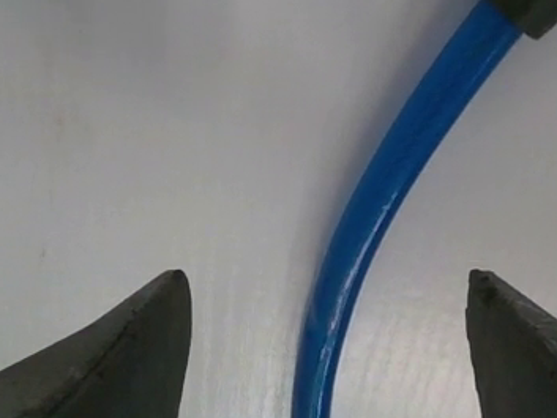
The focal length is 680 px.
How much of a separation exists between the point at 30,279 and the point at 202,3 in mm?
94

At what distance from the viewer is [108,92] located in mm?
171

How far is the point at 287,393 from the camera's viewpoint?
0.688ft

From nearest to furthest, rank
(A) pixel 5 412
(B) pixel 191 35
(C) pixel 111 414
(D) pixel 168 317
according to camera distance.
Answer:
(A) pixel 5 412
(C) pixel 111 414
(D) pixel 168 317
(B) pixel 191 35

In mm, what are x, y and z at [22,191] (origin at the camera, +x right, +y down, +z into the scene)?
(-67, -5, 185)

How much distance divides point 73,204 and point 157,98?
1.54 inches

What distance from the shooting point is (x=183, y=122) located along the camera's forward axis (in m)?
0.173

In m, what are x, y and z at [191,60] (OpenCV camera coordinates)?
(-0.021, -0.036, 0.165)

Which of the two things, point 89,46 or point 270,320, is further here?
point 270,320

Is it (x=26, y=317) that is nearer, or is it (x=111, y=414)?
(x=111, y=414)

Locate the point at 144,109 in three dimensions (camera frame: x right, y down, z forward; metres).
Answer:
(-0.033, -0.025, 0.172)

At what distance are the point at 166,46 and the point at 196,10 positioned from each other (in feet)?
0.038

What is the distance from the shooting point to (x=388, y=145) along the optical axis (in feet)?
0.548

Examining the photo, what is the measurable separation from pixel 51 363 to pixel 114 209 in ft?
0.305

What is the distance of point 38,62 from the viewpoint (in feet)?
0.554

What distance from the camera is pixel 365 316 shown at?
194 millimetres

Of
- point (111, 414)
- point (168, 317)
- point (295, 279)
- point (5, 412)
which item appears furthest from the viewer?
point (295, 279)

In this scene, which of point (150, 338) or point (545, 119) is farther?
point (545, 119)

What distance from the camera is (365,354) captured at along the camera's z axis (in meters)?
0.201

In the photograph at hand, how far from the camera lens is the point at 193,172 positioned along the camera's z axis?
179 mm

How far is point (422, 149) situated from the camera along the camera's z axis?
0.544ft

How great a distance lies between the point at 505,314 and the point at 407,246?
0.072 m
